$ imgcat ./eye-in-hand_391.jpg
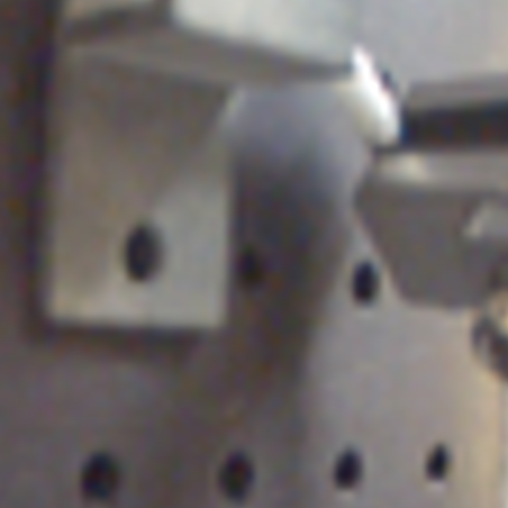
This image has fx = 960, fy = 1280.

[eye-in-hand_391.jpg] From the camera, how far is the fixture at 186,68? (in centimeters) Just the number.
12.4
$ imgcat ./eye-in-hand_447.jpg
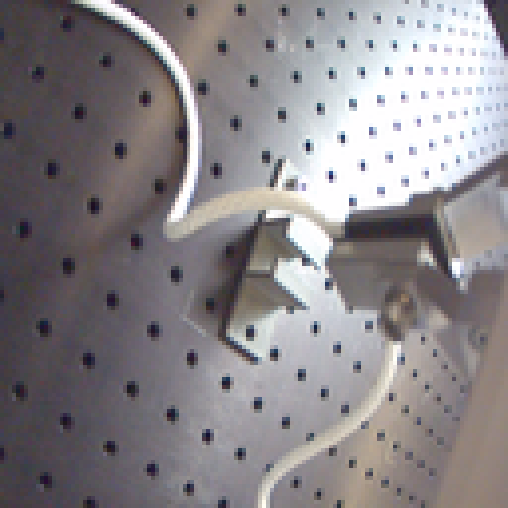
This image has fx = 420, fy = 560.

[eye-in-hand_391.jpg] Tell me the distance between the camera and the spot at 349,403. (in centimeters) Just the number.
16.2
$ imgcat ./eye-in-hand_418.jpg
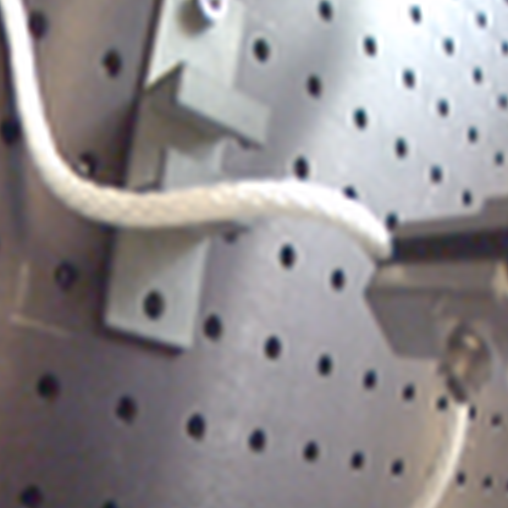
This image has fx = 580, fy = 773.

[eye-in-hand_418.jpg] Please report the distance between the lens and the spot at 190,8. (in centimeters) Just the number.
17.8
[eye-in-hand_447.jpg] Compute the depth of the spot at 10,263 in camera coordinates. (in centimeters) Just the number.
16.1
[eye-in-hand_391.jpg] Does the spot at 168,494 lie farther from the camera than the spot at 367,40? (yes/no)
no
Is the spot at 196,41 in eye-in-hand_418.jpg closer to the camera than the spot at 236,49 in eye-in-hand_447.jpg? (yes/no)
yes
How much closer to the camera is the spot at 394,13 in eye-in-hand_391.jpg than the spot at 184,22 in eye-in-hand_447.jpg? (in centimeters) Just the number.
4.6
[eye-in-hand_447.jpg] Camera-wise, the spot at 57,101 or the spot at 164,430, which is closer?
spot at 57,101
